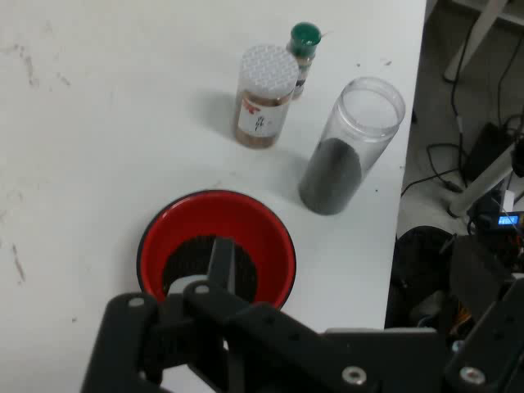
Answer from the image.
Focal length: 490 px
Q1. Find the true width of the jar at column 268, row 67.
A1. Side to side, the width of the jar at column 268, row 67 is about 5.8 centimetres.

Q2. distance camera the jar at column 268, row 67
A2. Looking through the camera, the jar at column 268, row 67 is about 53.3 centimetres away.

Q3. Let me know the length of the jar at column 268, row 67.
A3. Physically, the jar at column 268, row 67 is about 12.6 centimetres in length.

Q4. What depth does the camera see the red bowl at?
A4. The depth of the red bowl is 53.5 centimetres.

